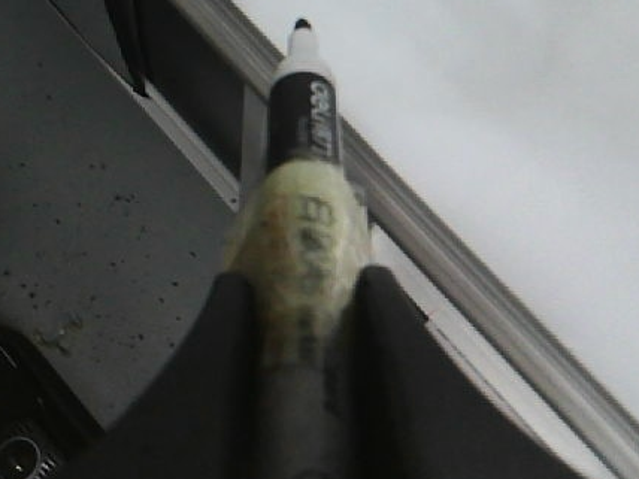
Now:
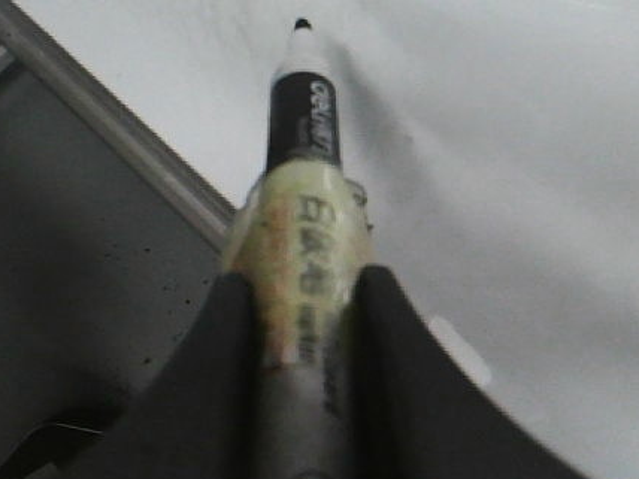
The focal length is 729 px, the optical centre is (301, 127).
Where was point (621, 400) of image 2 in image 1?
[526, 145]
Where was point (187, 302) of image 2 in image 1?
[56, 220]
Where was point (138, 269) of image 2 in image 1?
[9, 181]
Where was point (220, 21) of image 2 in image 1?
out of view
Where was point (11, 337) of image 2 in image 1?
out of view
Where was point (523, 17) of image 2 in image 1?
out of view
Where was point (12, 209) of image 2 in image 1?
out of view
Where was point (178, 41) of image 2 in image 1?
out of view
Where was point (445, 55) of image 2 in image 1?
out of view
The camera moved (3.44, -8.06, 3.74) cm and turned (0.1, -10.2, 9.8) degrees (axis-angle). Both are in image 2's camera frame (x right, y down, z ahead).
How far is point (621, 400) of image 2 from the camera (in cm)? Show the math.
Same point in image 1: (526, 145)
Lens distortion: small
Without the rotation = (526, 145) rotated by (-0.1, 10.2, -9.8) degrees = (677, 95)
Shift in y = 95 - 400 = -305 px
Pixels from centre = 95 - 127 = -32 px
Depth = (focal length * move down - pixels from centre * move ahead) / shift = (729 * (-8.06) - (-32) * 3.74) / (-305) = (-5875.74 - (-119.68)) / (-305) = -5756.06 / (-305) = 18.9 cm
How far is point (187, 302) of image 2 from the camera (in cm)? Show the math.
Same point in image 1: (56, 220)
Lens distortion: small
Without the rotation = (56, 220) rotated by (-0.1, 10.2, -9.8) degrees = (211, 245)
Shift in y = 245 - 302 = -57 px
Pixels from centre = 245 - 127 = 118 px
Depth = (focal length * move down - pixels from centre * move ahead) / shift = (729 * (-8.06) - 118 * 3.74) / (-57) = (-5875.74 - 441.32) / (-57) = -6317.06 / (-57) = 110.8 cm
